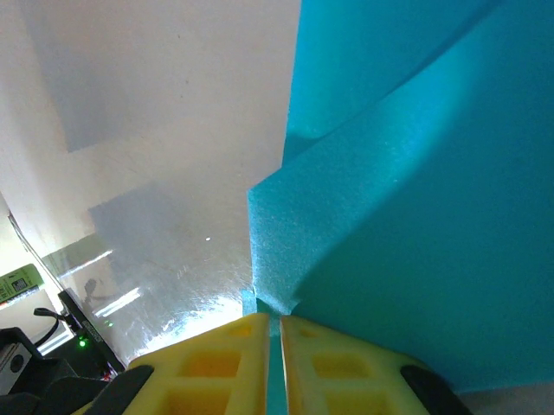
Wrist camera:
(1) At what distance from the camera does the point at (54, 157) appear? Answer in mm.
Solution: 191 mm
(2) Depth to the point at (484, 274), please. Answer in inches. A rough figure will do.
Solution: 2 in
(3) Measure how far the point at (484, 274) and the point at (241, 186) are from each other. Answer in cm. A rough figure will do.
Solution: 5 cm
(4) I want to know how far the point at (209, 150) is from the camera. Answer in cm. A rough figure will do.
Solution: 8 cm
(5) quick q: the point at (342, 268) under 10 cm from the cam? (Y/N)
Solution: Y
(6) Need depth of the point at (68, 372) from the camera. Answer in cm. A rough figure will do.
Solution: 15 cm
